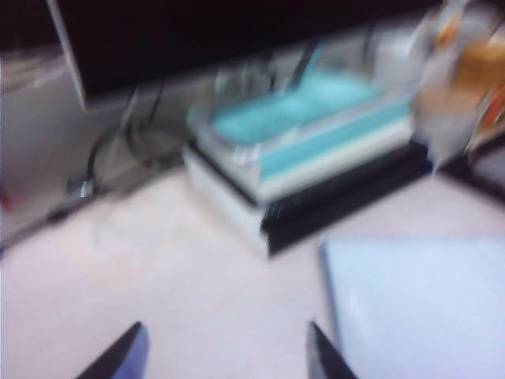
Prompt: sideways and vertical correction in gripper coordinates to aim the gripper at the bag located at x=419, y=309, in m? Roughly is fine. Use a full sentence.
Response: Move the gripper 0.16 m to the right and 0.18 m down.

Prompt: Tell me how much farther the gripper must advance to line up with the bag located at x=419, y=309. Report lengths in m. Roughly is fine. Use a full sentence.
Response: Ignoring sideways offset, the bag located at x=419, y=309 is ahead of the fingertips along the tool axis by 0.18 m.

